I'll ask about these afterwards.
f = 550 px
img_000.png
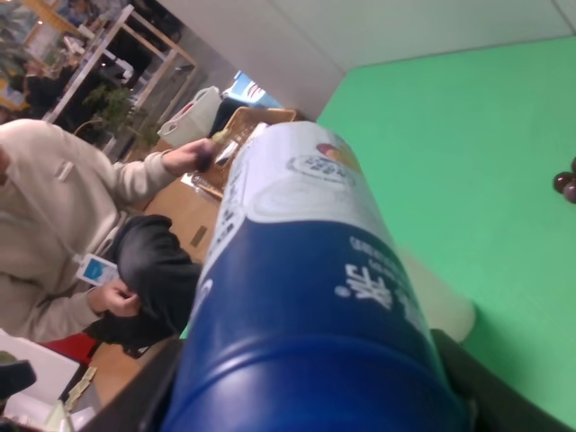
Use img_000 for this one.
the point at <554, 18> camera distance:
2 feet
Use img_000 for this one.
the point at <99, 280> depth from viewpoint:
4 feet
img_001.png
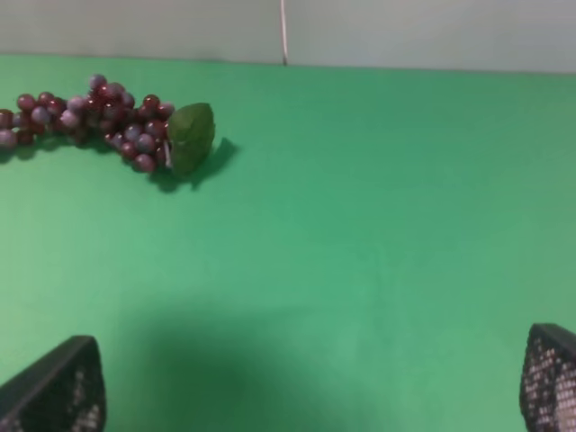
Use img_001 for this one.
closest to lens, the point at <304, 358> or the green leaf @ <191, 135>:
the point at <304, 358>
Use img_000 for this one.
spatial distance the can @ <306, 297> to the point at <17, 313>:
4 feet
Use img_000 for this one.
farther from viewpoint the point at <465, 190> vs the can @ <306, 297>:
the point at <465, 190>
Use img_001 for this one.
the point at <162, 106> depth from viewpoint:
2 feet
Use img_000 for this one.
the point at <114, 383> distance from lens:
9 feet
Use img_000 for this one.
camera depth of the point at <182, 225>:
10 feet
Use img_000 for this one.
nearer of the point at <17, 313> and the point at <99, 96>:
the point at <17, 313>
